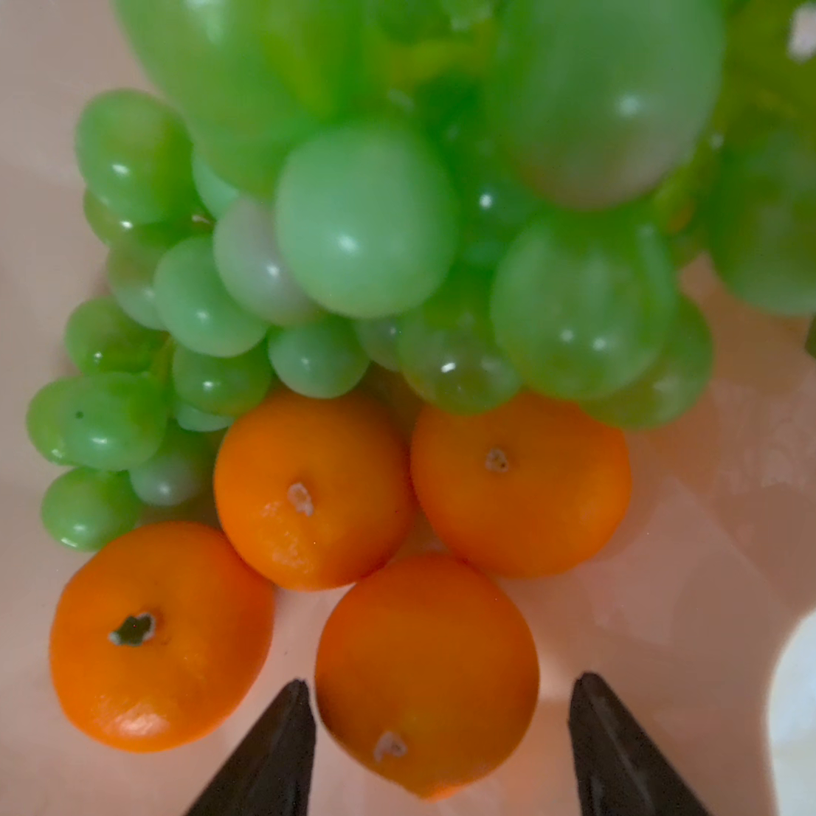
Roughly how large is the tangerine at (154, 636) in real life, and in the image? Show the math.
Actual size: about 4.1 cm
Opposite edges: (86, 564), (228, 714)
Size in the image = sqrt((228 - 86)^2 + (714 - 564)^2) = 207 px
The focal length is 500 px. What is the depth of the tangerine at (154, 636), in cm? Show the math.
Depth = focal length * actual size / size in the image = 500 * 4.1 / 207 = 9.9 cm
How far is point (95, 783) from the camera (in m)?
0.11
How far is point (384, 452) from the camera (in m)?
0.11
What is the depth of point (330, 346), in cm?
8.4
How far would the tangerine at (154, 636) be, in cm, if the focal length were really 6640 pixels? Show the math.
Depth = focal length * actual size / size in the image = 6640 * 4.1 / 207 = 131.5 cm
